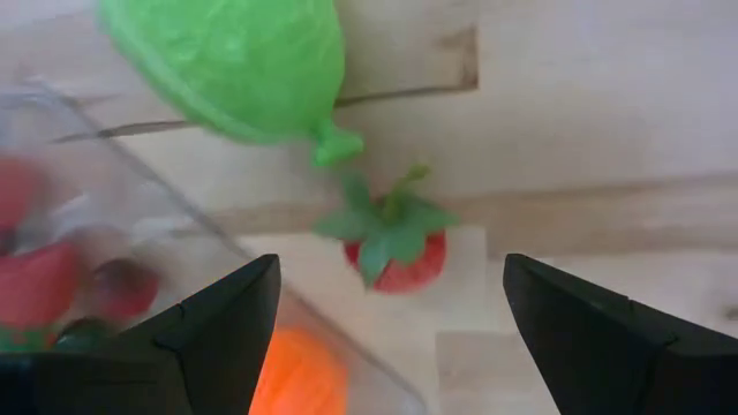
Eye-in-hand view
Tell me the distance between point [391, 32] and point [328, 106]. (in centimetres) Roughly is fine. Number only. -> 3
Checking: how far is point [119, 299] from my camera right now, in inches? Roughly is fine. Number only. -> 6
